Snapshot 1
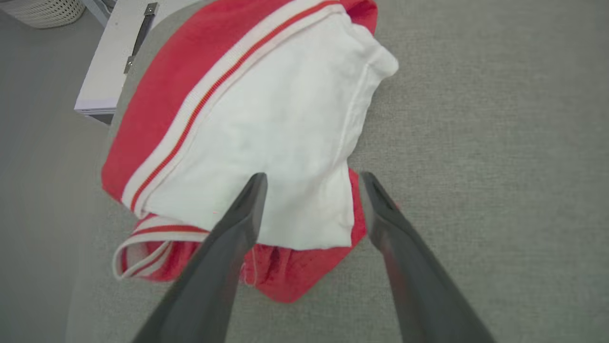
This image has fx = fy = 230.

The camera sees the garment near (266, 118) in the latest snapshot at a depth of 116 mm.
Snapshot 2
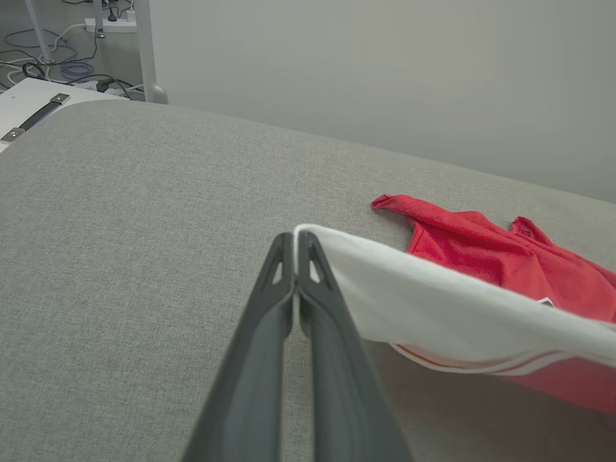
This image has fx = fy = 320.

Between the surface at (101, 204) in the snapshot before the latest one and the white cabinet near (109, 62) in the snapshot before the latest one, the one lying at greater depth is the white cabinet near (109, 62) in the snapshot before the latest one.
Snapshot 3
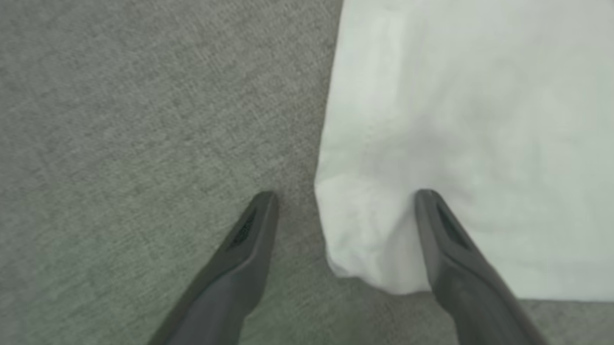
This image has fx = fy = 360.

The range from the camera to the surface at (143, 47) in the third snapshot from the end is 260 mm.
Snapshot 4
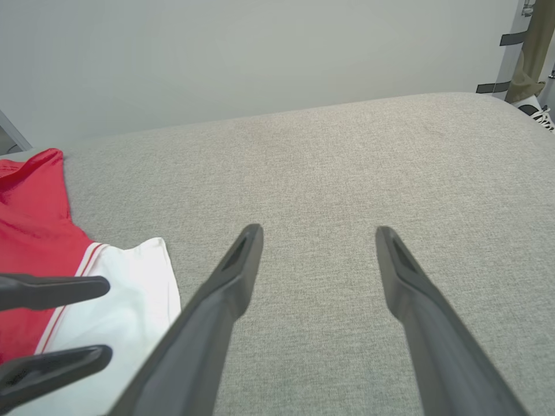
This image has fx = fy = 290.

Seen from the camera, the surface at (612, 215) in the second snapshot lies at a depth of 519 mm.
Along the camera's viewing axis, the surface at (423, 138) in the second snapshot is 684 mm out.
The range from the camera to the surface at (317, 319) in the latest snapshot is 187 mm.
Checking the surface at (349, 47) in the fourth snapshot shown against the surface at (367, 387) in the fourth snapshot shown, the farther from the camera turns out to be the surface at (349, 47) in the fourth snapshot shown.
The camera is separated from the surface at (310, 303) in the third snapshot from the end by 78 mm.
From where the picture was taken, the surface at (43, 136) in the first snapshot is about 692 mm away.
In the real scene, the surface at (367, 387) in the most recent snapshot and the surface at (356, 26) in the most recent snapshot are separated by 568 mm, point to point.
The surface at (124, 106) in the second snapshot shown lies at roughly 406 mm from the camera.
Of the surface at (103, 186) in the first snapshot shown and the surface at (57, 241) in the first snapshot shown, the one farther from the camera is the surface at (57, 241) in the first snapshot shown.
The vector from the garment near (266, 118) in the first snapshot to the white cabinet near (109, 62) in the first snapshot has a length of 594 mm.
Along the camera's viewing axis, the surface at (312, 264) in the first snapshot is 133 mm out.
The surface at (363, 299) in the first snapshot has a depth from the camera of 134 mm.
